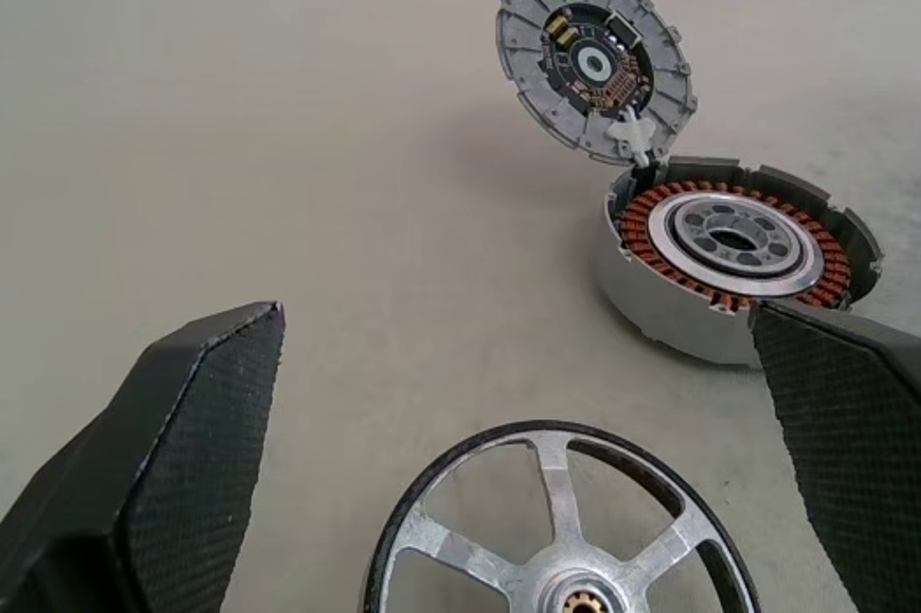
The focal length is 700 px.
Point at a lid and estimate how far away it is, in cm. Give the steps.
Location: (598, 69)
Opposite edges: (538, 122), (653, 7)
Size in the image = √((653 − 538)² + (122 − 7)²) = 163 px
Physical size ≈ 5.9 cm
Distance = focal length × physical size ÷ size in the image = 700 × 5.9 ÷ 163 = 25.3 cm
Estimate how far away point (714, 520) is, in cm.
14.8
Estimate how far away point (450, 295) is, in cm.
24.9
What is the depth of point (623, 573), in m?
0.136
